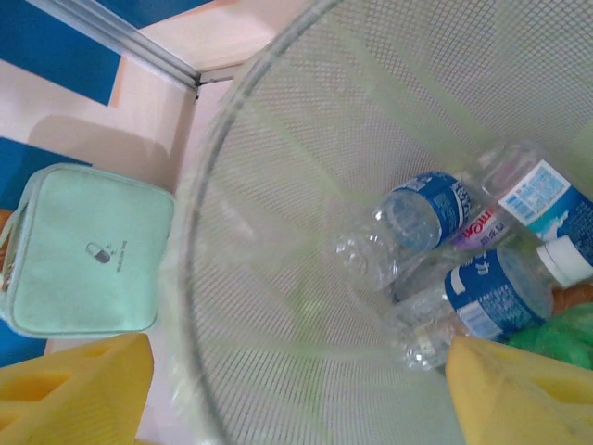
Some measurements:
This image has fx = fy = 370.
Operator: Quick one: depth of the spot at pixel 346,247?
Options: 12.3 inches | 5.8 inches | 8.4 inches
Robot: 12.3 inches
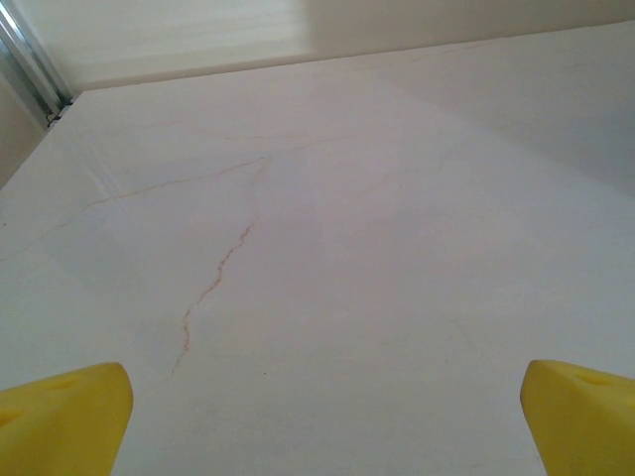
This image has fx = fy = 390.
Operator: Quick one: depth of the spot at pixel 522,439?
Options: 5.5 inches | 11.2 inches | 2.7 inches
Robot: 5.5 inches
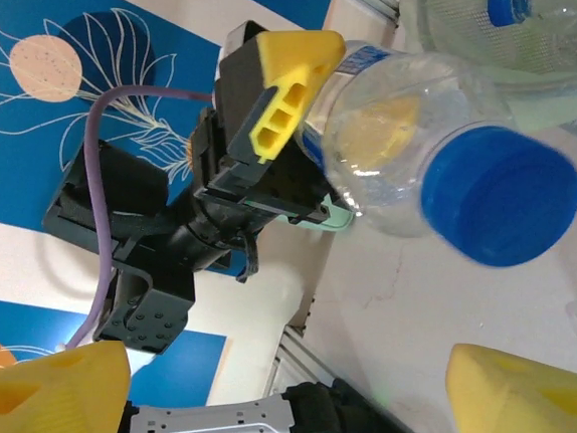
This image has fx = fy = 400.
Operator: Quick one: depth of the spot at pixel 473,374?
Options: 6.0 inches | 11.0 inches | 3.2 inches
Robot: 3.2 inches
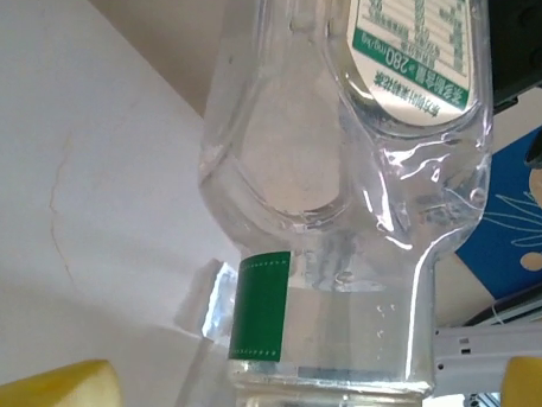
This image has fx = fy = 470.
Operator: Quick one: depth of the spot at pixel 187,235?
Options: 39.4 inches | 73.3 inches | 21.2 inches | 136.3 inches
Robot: 21.2 inches
